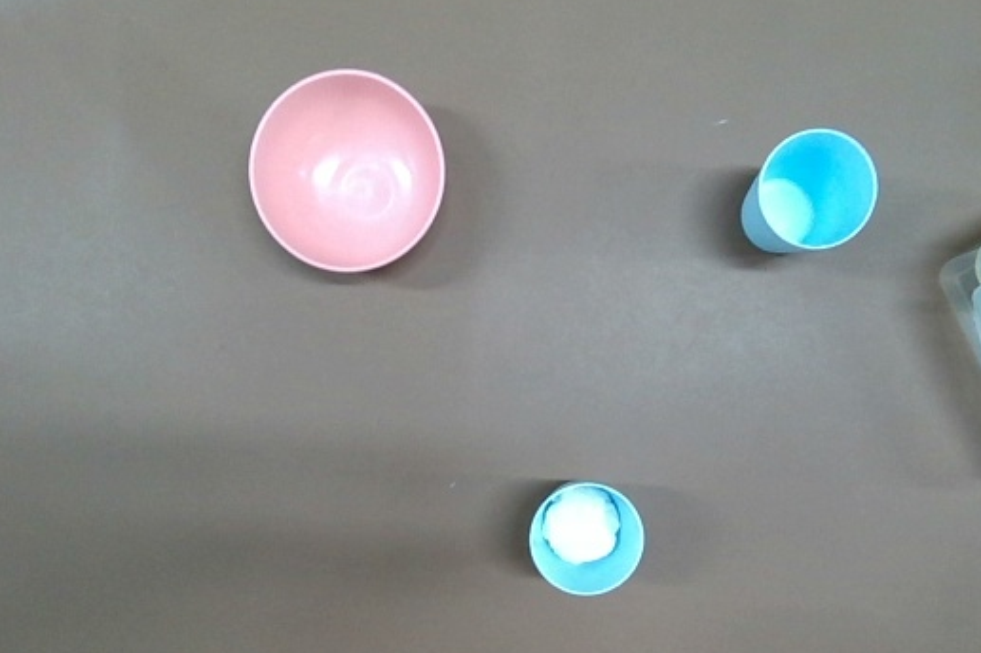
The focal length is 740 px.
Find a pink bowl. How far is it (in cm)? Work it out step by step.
Pixel: (348, 167)
Edges: (277, 100), (416, 240)
Span in pixels = √((416 - 277)² + (240 - 100)²) = 197 px
Actual span ≈ 13.1 cm
Depth = focal length × actual span / span in pixels = 740 × 13.1 / 197 = 49.2 cm
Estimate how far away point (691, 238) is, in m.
0.546
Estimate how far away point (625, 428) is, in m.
0.563
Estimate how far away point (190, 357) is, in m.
0.560
